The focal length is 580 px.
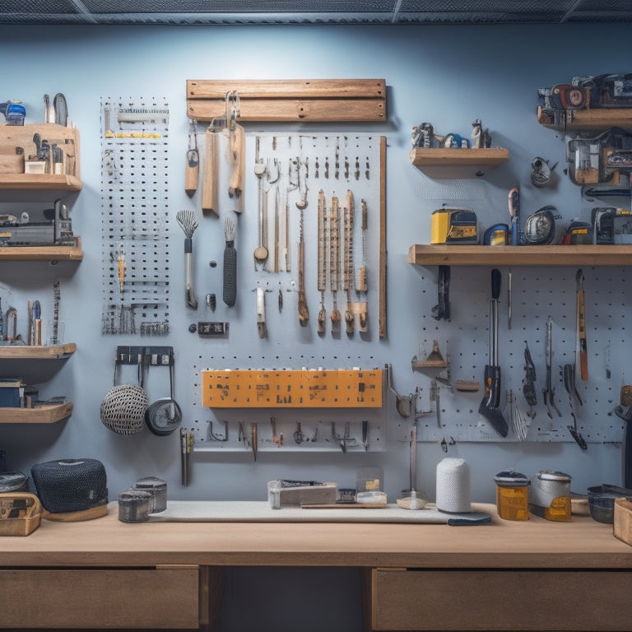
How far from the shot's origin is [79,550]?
204 centimetres

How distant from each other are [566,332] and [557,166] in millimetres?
773

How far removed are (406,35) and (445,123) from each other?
0.44 m

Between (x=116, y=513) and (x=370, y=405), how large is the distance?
3.89 ft

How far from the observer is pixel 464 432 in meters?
2.69

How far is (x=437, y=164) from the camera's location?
2705 millimetres

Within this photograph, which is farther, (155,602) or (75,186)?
(75,186)

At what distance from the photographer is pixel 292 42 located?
106 inches

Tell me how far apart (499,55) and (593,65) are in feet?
1.42

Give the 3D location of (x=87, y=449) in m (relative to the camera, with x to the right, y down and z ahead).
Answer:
(-1.07, 0.62, 2.71)

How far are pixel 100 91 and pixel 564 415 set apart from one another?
2617mm

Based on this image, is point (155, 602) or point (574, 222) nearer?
point (155, 602)

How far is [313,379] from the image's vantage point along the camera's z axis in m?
2.61

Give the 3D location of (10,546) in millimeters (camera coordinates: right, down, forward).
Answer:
(-1094, 826, 2082)

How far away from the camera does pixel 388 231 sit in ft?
8.93

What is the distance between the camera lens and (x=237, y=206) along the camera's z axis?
2703mm

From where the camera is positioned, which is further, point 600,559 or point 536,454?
point 536,454

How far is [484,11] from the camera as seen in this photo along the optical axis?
2.58 m

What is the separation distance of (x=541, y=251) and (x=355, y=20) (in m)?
1.35

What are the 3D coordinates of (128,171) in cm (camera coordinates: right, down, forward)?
(-87, -67, 270)

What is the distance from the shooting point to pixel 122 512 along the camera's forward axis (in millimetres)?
2355
